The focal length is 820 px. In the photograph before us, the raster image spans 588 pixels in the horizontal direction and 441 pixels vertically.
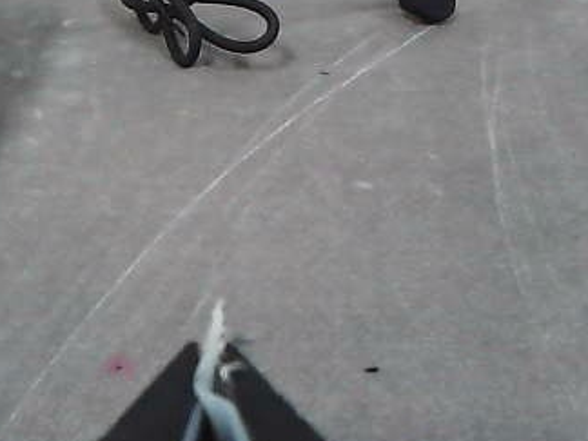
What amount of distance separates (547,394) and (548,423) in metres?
0.01

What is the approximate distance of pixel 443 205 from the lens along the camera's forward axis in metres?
0.37

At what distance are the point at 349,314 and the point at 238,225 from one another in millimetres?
72

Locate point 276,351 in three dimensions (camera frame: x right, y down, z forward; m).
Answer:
(-0.006, 0.047, 0.294)

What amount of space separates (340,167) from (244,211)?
59 millimetres

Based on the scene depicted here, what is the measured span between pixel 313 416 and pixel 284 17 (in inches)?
13.91

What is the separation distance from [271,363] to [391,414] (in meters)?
0.04

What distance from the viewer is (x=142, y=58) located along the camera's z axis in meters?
0.50

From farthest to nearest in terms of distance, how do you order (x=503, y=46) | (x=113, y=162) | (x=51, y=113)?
(x=503, y=46), (x=51, y=113), (x=113, y=162)

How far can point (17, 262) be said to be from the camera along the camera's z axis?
332 millimetres

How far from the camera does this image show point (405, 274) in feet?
1.09

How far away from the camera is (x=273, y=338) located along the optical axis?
300 mm

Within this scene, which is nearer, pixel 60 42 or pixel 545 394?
pixel 545 394

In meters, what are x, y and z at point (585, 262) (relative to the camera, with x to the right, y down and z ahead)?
(0.115, 0.016, 0.339)

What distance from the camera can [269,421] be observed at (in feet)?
0.33

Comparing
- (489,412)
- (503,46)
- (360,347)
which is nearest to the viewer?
(489,412)

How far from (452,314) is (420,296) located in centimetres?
1.5

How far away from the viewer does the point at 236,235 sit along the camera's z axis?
351 mm

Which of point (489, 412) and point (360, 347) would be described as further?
point (360, 347)

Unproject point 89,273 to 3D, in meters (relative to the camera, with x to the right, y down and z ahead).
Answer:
(-0.083, 0.022, 0.327)

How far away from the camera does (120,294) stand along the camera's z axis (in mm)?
316

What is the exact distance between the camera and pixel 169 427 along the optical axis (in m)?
0.10

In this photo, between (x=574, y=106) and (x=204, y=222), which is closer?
(x=204, y=222)
